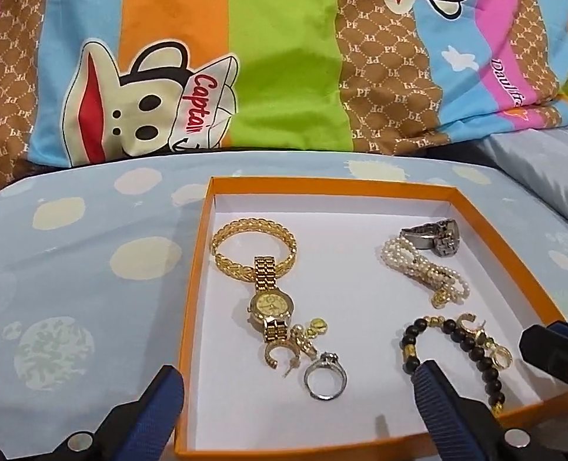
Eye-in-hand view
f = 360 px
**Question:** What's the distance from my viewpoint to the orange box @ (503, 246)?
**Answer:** About 22.6cm.

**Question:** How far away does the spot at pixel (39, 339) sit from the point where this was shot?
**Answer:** About 16.7cm.

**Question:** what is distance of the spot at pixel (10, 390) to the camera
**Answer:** About 13.6cm.

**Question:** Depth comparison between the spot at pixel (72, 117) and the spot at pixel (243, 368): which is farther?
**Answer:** The spot at pixel (72, 117).

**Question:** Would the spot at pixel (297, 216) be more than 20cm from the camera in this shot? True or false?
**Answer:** True.

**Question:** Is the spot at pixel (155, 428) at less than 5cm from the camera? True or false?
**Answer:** False.

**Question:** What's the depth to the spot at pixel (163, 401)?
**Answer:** About 9.2cm.

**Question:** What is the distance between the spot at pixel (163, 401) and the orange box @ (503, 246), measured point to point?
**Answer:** About 23.8cm.

